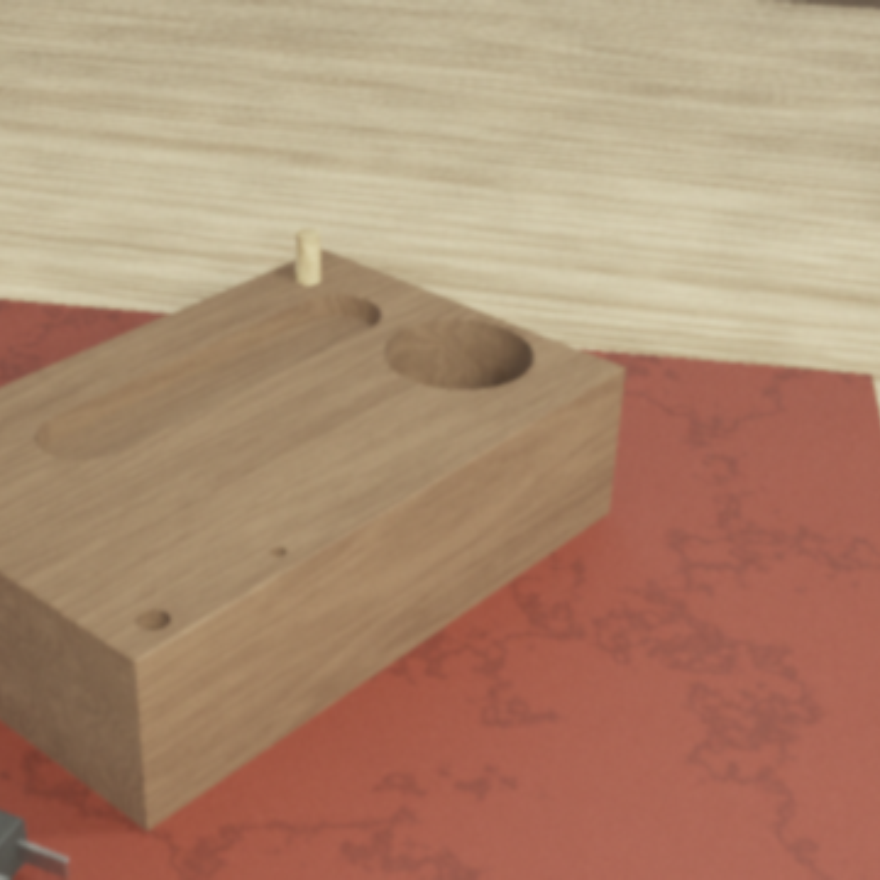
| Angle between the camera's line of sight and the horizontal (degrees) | 31 |
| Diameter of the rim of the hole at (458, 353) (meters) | 0.05 |
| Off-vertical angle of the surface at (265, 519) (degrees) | 90 |
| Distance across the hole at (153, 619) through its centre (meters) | 0.01 |
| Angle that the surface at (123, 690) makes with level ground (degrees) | 90 |
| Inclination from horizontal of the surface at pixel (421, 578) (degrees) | 90 |
